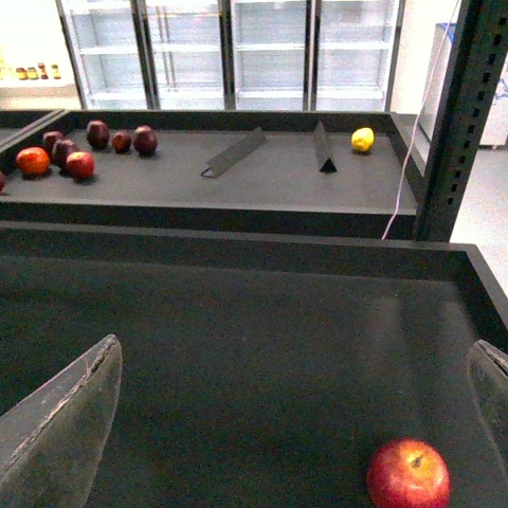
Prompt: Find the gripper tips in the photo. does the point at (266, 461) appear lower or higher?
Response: lower

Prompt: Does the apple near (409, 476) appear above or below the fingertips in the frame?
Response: below

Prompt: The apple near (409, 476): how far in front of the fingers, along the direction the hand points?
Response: 6.8 inches

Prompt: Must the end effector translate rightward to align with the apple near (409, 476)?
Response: yes

